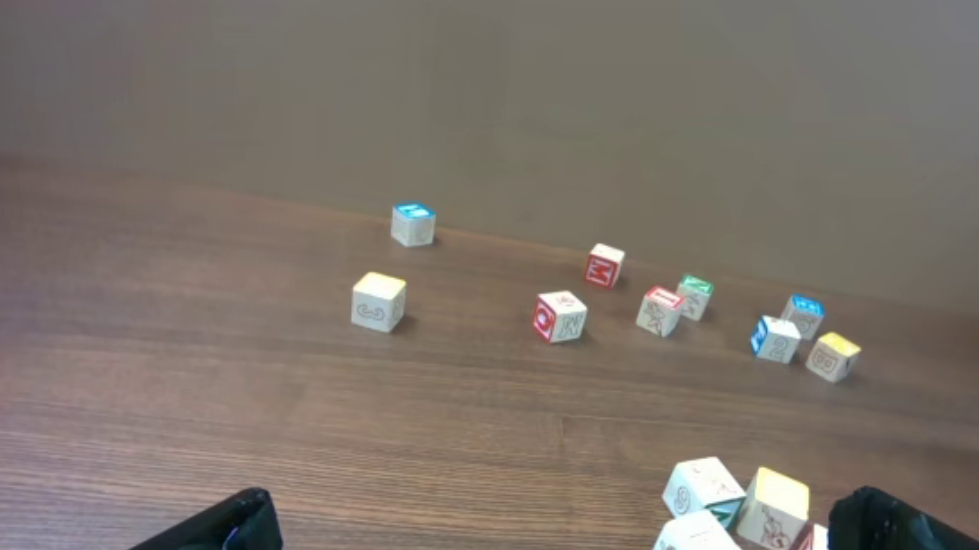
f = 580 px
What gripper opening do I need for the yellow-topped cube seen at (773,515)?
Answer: 0.033 meters
